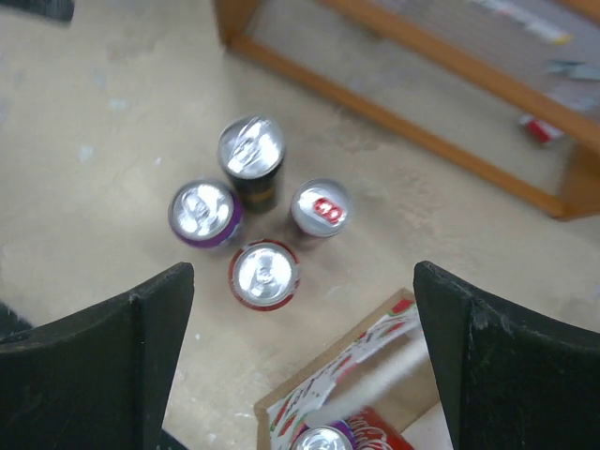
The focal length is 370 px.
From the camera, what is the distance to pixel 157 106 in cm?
44.7

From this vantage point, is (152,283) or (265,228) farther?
(265,228)

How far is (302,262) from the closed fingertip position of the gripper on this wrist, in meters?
0.290

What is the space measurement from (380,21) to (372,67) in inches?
6.96

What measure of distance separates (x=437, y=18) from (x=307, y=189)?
0.652ft

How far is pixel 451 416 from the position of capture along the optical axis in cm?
11.2

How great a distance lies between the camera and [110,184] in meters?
0.427

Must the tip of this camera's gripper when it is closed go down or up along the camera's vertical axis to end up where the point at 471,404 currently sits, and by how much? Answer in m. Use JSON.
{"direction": "down", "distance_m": 0.031}

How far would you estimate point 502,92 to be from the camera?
12.67 inches

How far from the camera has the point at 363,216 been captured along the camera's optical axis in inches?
17.93

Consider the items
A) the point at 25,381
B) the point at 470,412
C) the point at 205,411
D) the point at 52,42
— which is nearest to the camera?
the point at 25,381

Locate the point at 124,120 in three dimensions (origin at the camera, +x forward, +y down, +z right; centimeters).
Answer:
(44.0, -13.2, -21.9)

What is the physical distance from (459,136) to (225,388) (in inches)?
16.84

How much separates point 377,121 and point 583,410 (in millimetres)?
427

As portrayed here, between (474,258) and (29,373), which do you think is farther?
(474,258)

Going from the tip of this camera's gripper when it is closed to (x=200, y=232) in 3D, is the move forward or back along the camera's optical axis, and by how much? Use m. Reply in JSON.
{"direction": "forward", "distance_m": 0.169}

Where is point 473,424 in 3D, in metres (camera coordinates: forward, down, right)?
(0.097, 0.052, 0.045)

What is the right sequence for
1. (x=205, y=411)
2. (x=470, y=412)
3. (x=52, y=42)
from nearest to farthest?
(x=470, y=412) → (x=205, y=411) → (x=52, y=42)

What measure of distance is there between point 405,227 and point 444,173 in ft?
0.298

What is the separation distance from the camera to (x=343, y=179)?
46.0cm

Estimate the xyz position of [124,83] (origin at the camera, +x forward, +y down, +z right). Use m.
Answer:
(0.446, -0.179, -0.223)

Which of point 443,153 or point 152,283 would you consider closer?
point 152,283

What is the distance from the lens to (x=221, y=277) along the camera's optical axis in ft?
1.396

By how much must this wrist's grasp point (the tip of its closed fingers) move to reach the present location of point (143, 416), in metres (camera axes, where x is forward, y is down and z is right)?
(-0.046, 0.037, -0.045)

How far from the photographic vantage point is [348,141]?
468 mm

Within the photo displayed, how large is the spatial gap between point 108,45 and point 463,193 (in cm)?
48.5

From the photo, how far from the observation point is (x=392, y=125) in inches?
17.82
